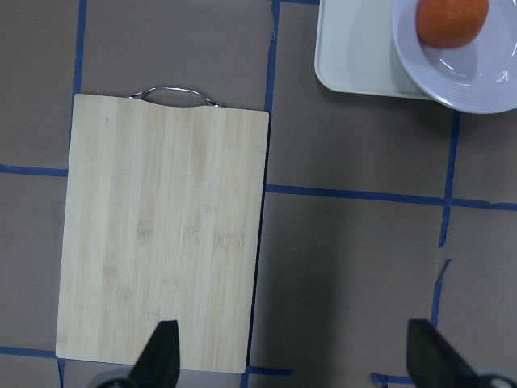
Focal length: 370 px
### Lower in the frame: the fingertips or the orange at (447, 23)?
The fingertips.

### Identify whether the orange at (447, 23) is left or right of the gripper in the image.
Right.

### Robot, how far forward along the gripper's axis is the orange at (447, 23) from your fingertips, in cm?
27.0 cm.

